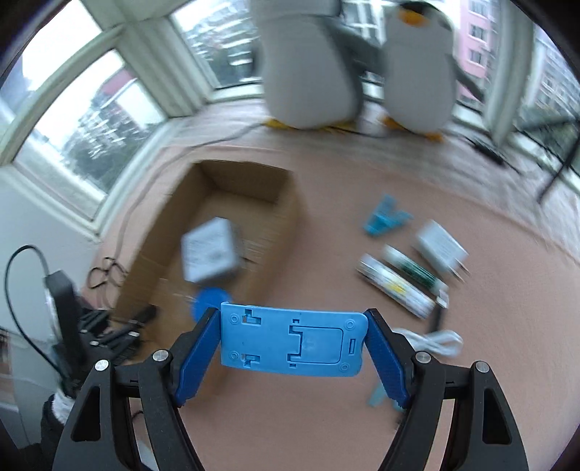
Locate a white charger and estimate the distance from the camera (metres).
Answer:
[440,248], 0.187 metres

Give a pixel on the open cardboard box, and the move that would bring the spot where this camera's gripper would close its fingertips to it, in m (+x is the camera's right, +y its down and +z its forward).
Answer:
(286, 225), offset (-0.005, -0.062, 0.088)

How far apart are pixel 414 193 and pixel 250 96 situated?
0.433 meters

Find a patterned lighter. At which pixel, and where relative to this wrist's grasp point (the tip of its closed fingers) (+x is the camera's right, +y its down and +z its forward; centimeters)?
(395, 290), offset (10.0, 0.1, 6.9)

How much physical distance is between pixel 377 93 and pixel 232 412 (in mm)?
539

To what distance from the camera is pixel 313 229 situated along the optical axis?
25.8 cm

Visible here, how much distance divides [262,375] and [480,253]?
0.912ft

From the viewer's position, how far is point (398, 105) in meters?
0.242

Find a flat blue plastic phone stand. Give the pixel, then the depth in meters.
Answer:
(276, 342), 0.103 meters

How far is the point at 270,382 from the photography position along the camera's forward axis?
0.660 ft

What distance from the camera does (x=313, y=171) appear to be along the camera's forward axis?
293 millimetres

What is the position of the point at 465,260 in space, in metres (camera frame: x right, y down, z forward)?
(0.194, 0.010, 0.193)

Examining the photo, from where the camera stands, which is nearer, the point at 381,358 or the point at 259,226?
the point at 381,358

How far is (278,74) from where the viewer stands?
0.824ft

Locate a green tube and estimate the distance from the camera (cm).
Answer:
(413, 270), 19.7 cm

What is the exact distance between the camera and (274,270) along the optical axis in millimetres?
230

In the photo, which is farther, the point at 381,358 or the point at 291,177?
the point at 291,177

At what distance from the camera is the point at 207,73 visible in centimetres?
42.1

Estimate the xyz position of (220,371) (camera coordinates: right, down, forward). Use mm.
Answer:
(-72, 122, 197)

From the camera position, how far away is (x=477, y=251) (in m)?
0.192

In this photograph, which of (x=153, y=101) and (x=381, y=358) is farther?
(x=153, y=101)

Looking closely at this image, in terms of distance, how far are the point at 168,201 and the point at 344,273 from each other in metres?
0.239

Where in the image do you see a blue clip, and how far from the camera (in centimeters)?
[384,219], 22.4 centimeters
